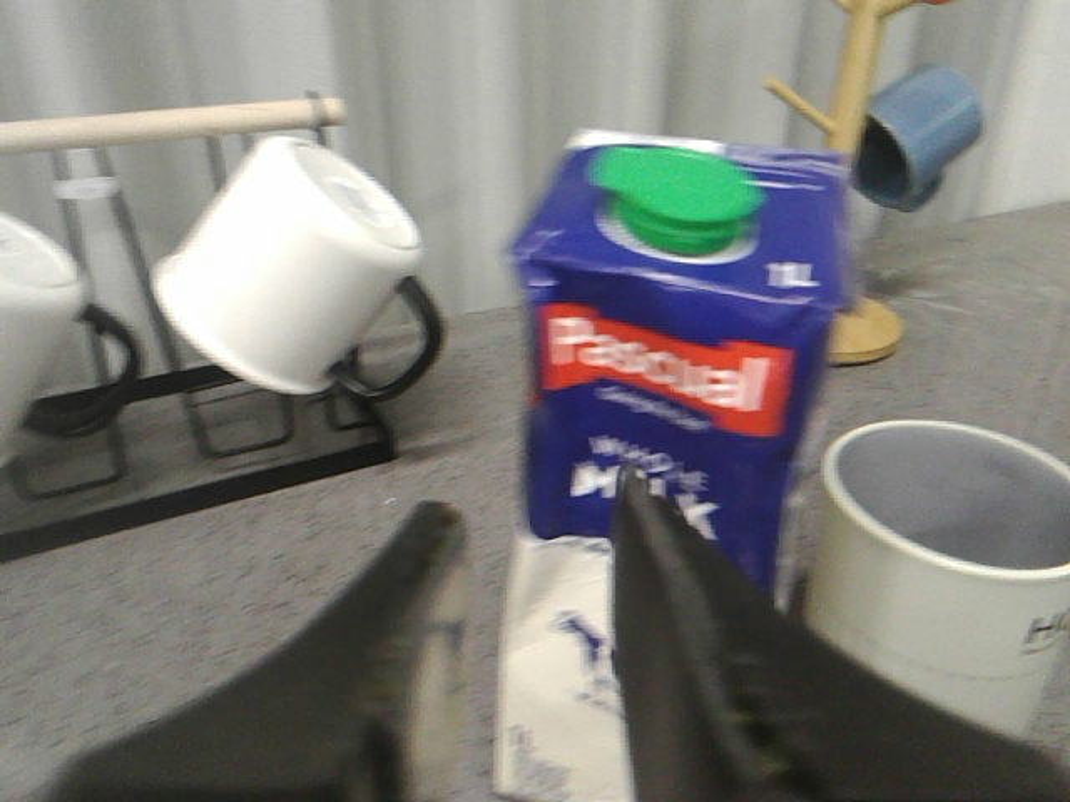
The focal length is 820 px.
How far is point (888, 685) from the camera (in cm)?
6.8
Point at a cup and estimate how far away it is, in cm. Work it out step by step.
Position in the image: (285, 274)
Endpoints: (211, 205), (422, 373)
Size in the image = sqrt((422 - 211)^2 + (373 - 205)^2) = 270 px
Real size ≈ 11.9 cm
Depth = focal length * real size / size in the image = 820 * 11.9 / 270 = 36.1 cm
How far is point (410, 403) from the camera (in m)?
0.502
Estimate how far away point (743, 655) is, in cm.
8.0
